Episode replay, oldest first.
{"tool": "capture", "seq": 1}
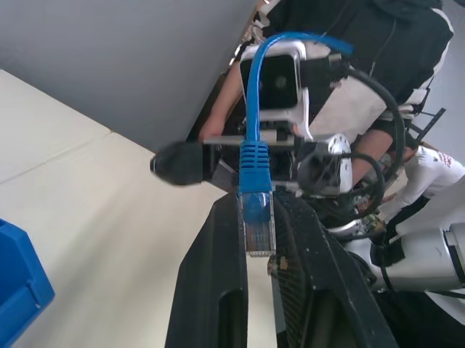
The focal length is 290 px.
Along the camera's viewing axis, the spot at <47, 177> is 416 millimetres out.
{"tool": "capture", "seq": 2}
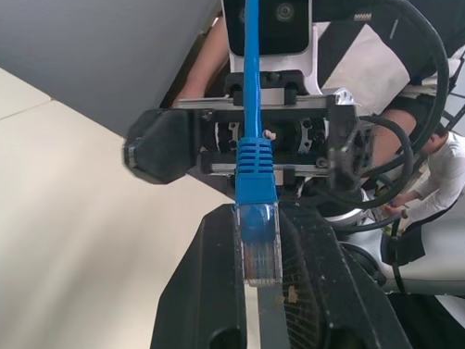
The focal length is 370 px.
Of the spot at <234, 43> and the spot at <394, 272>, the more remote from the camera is the spot at <394, 272>.
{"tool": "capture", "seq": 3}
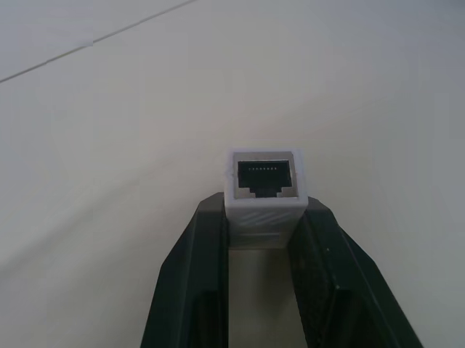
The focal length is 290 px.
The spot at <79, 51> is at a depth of 173 millimetres.
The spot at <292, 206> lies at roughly 74 millimetres from the camera.
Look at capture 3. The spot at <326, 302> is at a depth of 61 millimetres.
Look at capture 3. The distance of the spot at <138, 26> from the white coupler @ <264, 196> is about 168 millimetres.
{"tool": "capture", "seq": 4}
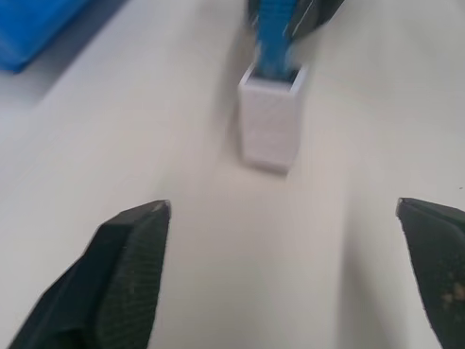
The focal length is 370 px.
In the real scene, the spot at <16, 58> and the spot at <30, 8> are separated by 24 millimetres, point to point.
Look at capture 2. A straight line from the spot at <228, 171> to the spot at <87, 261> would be 252 millimetres long.
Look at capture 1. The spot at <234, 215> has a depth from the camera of 79 millimetres.
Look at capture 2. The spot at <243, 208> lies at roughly 98 millimetres from the camera.
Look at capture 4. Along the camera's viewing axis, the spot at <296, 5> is 123 millimetres out.
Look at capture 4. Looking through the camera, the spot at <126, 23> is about 219 millimetres away.
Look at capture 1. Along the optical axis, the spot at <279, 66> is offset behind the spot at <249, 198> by 109 millimetres.
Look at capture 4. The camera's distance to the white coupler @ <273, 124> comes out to 137 millimetres.
